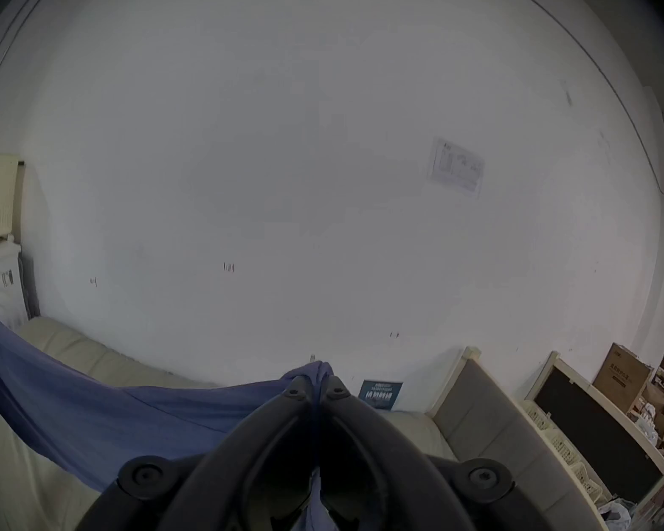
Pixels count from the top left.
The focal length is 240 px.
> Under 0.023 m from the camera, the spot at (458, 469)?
Nope.
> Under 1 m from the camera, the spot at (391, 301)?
Yep.
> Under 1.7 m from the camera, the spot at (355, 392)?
Yep.
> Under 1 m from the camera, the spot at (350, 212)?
Yep.
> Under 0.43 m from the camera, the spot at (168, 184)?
Nope.
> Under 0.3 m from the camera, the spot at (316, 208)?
Nope.
